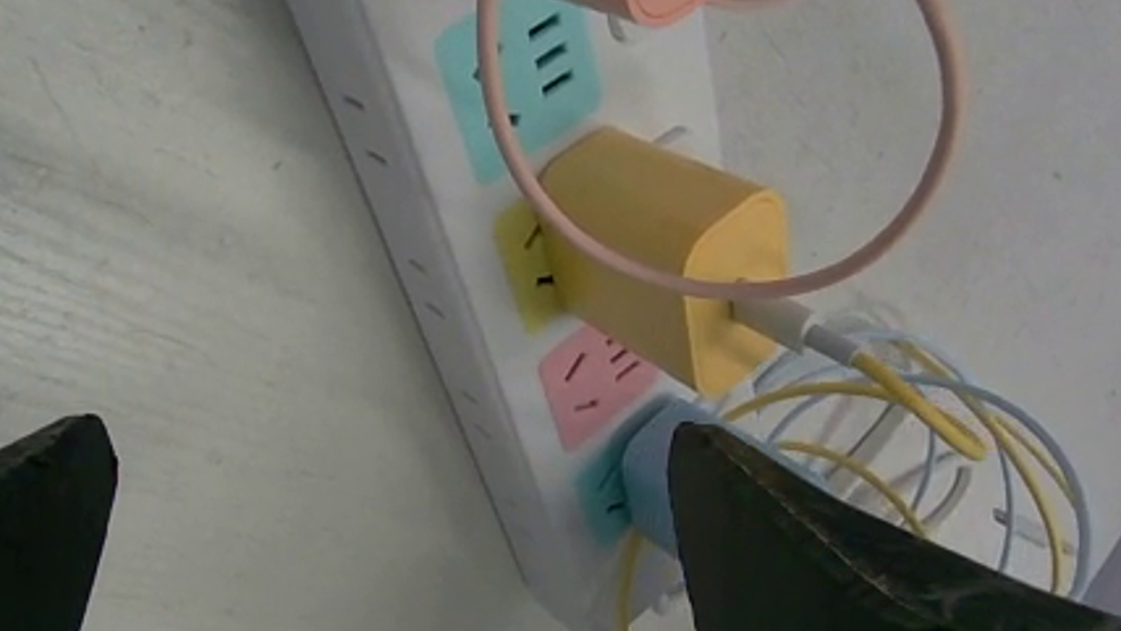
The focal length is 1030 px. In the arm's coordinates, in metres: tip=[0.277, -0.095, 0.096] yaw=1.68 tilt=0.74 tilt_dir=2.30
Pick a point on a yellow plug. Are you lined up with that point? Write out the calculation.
Yellow plug: pixel (684, 216)
Going straight down, the gripper lands at: (162, 265)
Error right in the image: about 0.077 m
Error up in the image: about 0.014 m
Image right, in the arm's axes = (cos(yaw), sin(yaw)) = (cos(1.68), sin(1.68)) = (-0.109, 0.994)
Image up, in the arm's axes = (-sin(yaw), cos(yaw)) = (-0.994, -0.109)
Move = error right * image right + error up * image up = 0.077 * (-0.109, 0.994) + 0.014 * (-0.994, -0.109) = (-0.022, 0.075) m
Target = tip + move = (0.277, -0.095) + (-0.022, 0.075) = (0.255, -0.020) m
Length of the move = sqrt((-0.022)^2 + 0.075^2) = 0.078 m
Lined up (within 0.02 m)? 0.078 >= 0.02, so no
